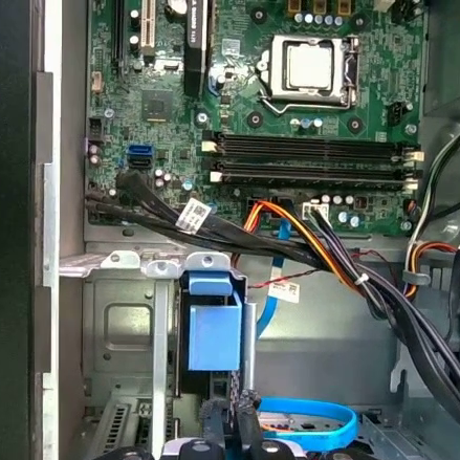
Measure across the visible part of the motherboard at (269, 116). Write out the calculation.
Actual size ≈ 24.4 cm
Opposite edges: (88, 115), (419, 118)
Apparent size = √((419 - 88)² + (118 - 115)²) = 331 px
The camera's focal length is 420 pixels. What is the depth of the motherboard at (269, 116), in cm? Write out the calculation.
Distance from the camera = focal length · actual size / apparent size = 420 · 24.4 / 331 = 31.0 cm
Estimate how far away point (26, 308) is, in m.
0.14
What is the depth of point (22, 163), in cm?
14.1
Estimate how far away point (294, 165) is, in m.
0.30
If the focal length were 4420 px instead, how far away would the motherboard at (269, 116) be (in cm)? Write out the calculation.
Distance from the camera = focal length · actual size / apparent size = 4420 · 24.4 / 331 = 325.8 cm
